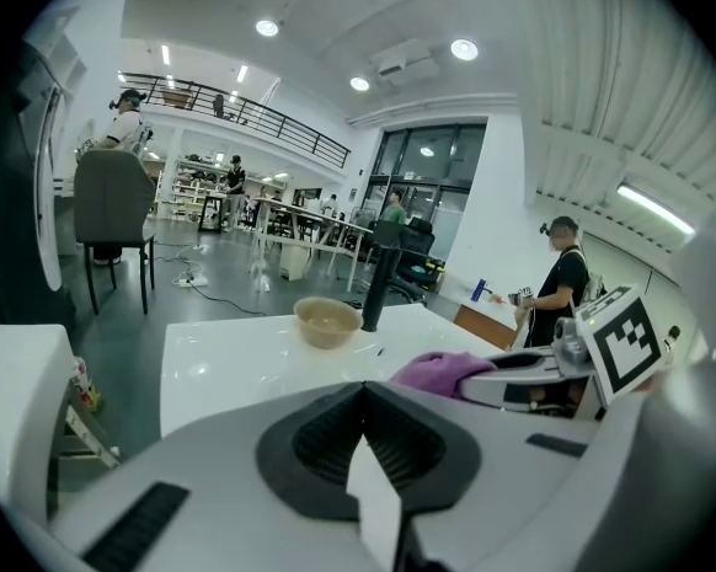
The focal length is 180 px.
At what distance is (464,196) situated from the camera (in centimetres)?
352.6

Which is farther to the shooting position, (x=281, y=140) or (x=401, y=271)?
(x=281, y=140)

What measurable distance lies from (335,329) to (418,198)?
4.818m

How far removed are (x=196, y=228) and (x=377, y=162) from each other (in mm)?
5049

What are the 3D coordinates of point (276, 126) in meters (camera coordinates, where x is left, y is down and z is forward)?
(2.242, -4.361, 3.859)

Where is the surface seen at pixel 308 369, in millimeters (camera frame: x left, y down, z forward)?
(64, 108, 222)

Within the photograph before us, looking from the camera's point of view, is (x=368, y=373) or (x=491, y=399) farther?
(x=368, y=373)

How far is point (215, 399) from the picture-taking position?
13.4cm

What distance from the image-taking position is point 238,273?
1.590 m

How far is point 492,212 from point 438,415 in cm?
405.1

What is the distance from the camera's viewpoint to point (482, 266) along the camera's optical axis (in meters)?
3.070

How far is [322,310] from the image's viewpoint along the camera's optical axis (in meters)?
0.333

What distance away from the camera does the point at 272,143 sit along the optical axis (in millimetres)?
3929

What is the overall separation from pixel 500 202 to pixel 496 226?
0.494 metres

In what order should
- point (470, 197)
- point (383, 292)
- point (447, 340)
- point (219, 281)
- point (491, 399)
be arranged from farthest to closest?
point (470, 197) → point (219, 281) → point (447, 340) → point (383, 292) → point (491, 399)

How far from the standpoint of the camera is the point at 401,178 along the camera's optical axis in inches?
175.38

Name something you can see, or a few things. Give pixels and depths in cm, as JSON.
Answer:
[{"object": "tan bowl", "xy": [326, 321], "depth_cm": 33.3}, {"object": "cloth", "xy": [447, 374], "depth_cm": 15.3}]

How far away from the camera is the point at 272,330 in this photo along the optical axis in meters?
0.266
